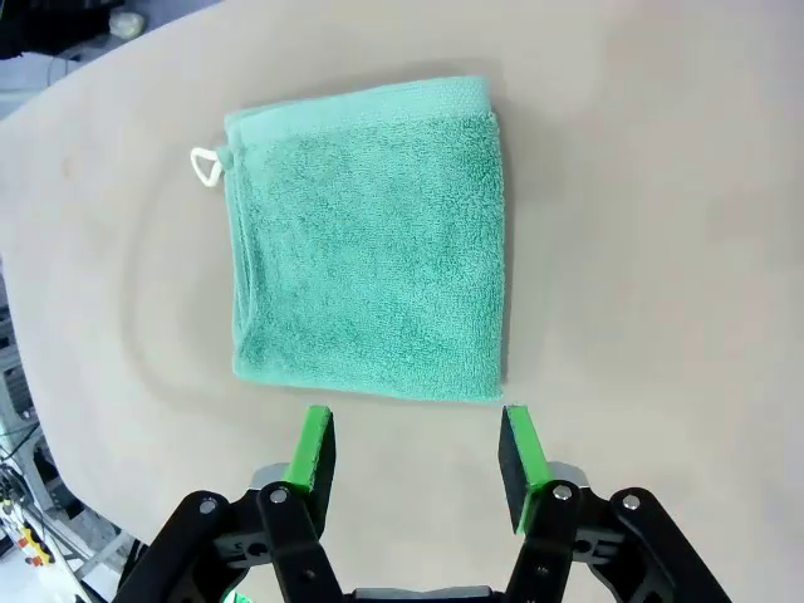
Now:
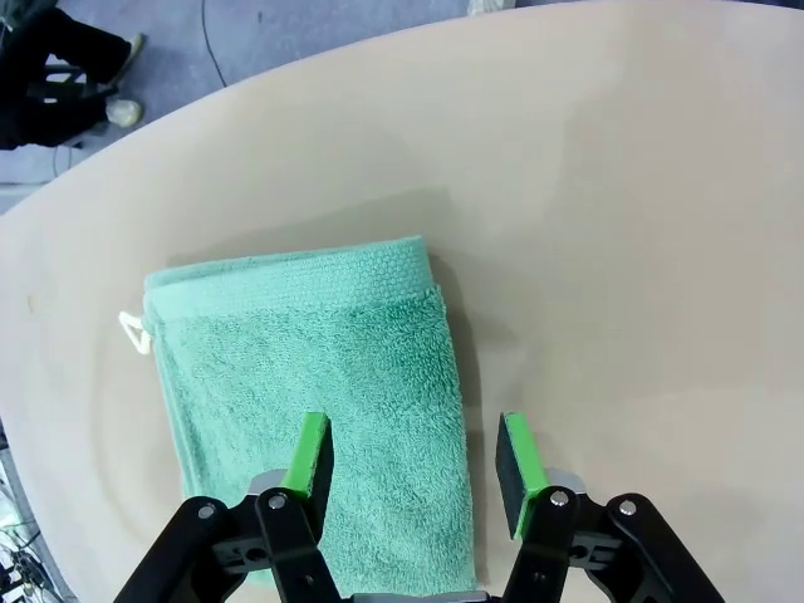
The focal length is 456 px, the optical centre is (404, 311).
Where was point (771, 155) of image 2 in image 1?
[732, 65]
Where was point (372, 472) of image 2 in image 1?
[429, 258]
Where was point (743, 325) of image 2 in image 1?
[708, 175]
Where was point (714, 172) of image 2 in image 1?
[689, 70]
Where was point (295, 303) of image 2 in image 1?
[385, 117]
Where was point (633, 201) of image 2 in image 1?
[632, 80]
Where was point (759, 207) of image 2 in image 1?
[720, 97]
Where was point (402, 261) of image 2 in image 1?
[472, 95]
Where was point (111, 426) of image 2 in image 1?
[148, 273]
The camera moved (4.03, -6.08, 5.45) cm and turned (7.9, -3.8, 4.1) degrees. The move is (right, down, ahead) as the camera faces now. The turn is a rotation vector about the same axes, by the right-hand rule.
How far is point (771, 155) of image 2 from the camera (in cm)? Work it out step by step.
Same point in image 1: (732, 65)
Lens distortion: too large to triangulate
Depth by eye ≈ 12.0 cm
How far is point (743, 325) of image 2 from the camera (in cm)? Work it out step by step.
Same point in image 1: (708, 175)
Lens distortion: too large to triangulate
Depth by eye ≈ 13.5 cm
